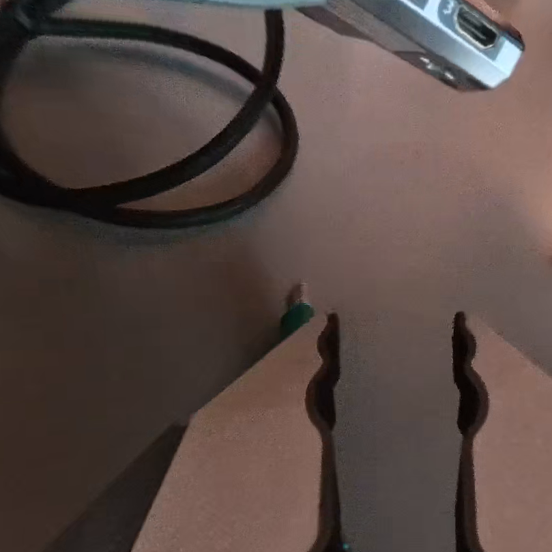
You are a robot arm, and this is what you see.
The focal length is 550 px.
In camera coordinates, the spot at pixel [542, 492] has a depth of 7.1 centimeters.
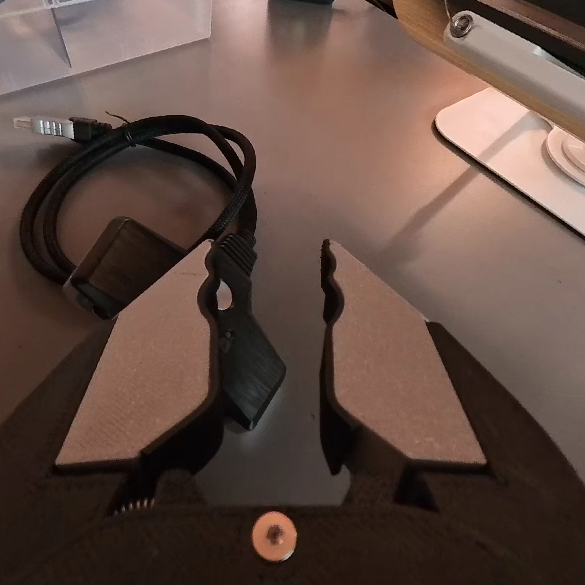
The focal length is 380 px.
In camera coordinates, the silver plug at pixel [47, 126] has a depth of 23.0 centimeters.
